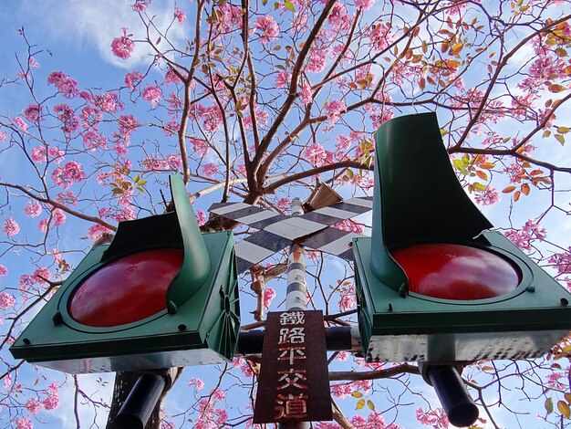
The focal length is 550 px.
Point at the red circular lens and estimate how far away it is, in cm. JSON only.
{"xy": [456, 271], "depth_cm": 107.0}
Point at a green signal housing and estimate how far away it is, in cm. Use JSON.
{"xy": [143, 299], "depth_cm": 106.6}
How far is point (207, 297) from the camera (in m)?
1.09
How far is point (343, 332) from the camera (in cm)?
127.6
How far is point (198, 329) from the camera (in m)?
0.99
